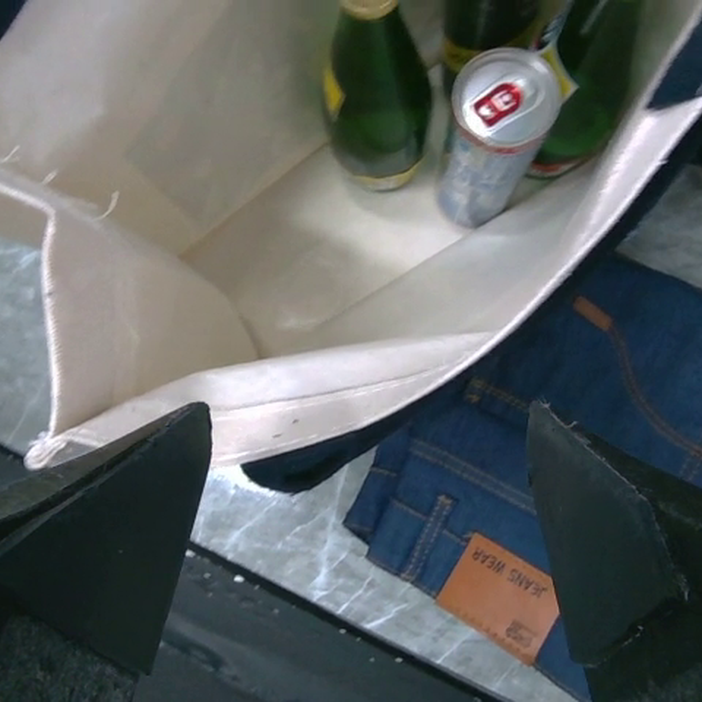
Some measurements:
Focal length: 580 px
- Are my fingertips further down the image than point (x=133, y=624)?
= no
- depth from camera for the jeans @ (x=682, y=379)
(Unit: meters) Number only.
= 0.369
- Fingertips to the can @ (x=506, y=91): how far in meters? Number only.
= 0.206
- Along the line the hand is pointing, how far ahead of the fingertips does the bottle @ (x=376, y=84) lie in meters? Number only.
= 0.209
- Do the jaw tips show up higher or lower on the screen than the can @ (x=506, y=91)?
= lower
